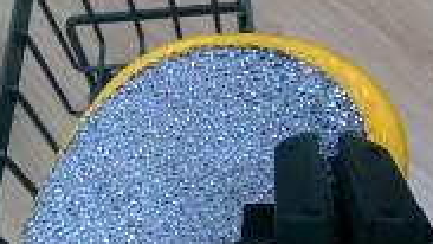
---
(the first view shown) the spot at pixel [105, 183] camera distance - 13.1 centimeters.
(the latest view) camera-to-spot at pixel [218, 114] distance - 13.1 centimeters.
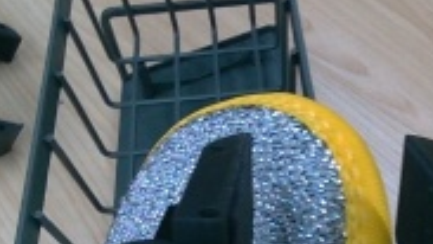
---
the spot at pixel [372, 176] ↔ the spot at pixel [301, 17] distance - 24.8 centimeters.
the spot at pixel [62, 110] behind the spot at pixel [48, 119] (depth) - 13.5 centimeters.
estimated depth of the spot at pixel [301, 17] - 33.2 centimeters.
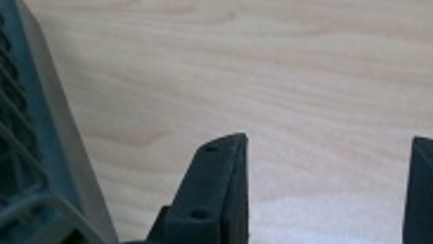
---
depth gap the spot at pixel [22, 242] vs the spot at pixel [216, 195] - 13.0 centimeters.
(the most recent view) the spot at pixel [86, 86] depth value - 32.6 centimeters.
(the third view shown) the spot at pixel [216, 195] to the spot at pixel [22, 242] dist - 15.5 centimeters.
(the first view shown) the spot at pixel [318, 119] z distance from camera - 12.2 centimeters.
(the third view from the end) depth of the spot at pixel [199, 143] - 12.8 centimeters.
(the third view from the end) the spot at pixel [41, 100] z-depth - 32.0 centimeters.
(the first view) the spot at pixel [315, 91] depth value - 12.7 centimeters.
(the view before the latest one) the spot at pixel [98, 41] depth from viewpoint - 34.0 centimeters.
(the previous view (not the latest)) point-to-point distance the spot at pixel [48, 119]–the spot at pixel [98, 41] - 17.1 centimeters.
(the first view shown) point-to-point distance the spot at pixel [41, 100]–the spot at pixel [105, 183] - 20.5 centimeters.
